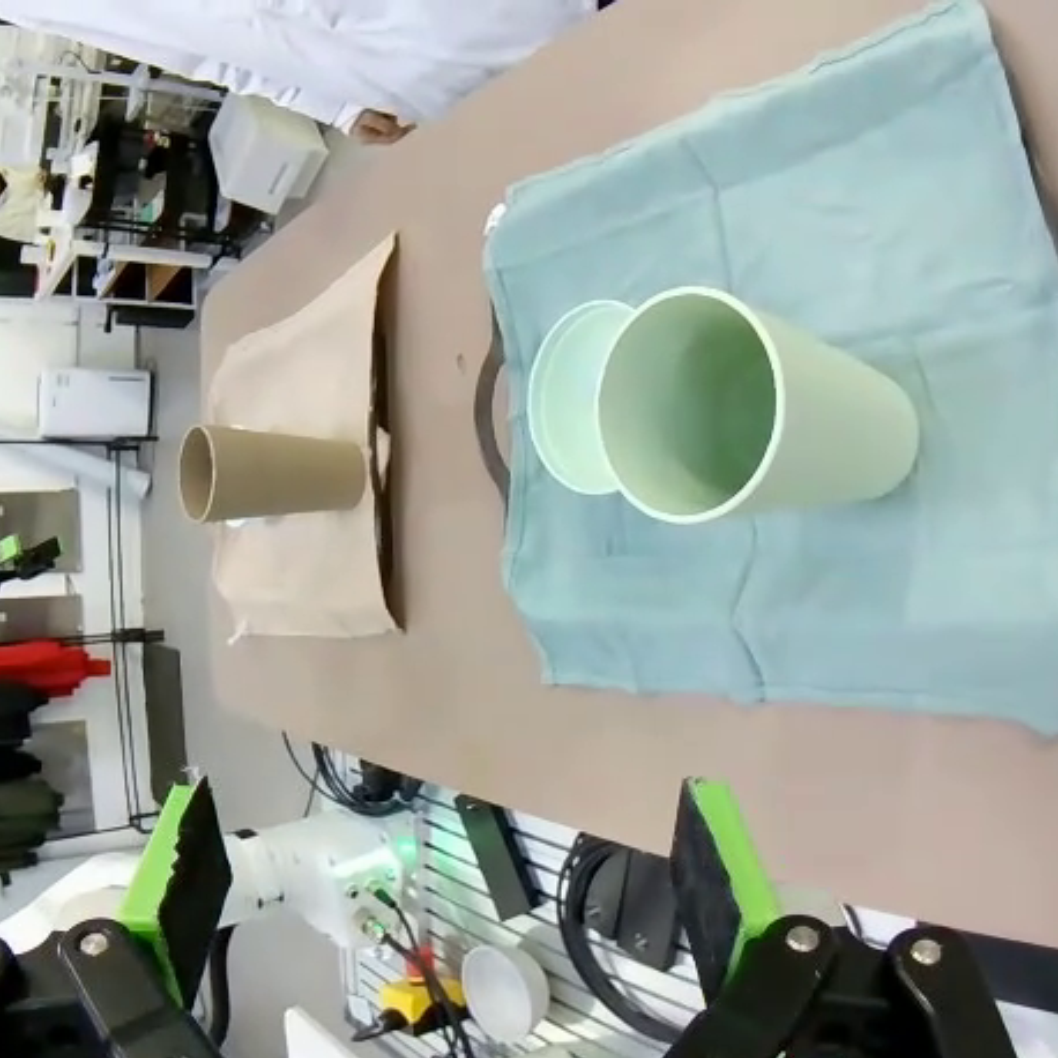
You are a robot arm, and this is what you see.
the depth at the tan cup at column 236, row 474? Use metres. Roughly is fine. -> It's roughly 0.69 m from the lens.
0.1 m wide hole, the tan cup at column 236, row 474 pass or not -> Yes.
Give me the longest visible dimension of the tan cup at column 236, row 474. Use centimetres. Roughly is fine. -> 17 cm.
